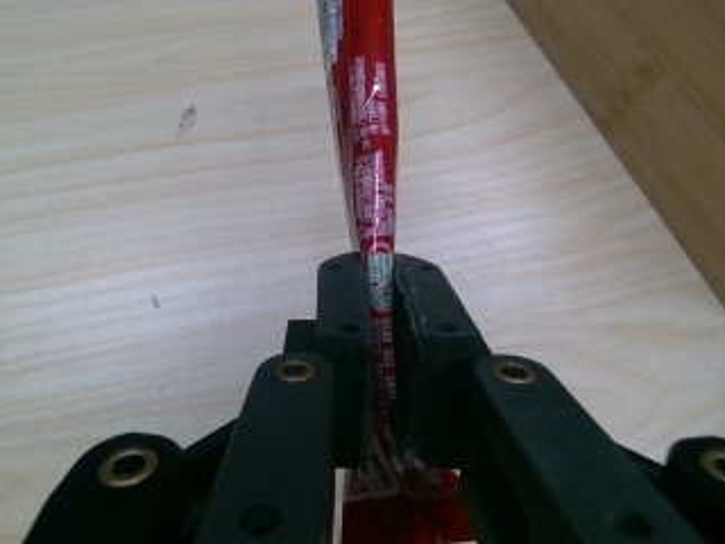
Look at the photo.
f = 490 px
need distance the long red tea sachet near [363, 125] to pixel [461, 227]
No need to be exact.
9 centimeters

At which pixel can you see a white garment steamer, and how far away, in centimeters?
I can't tell, because I don't see any white garment steamer.

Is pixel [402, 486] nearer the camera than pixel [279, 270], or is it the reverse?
pixel [402, 486]

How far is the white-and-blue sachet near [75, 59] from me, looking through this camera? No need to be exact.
I can't answer that: there isn't a white-and-blue sachet in the photo.

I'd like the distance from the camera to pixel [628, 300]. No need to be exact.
18 centimeters

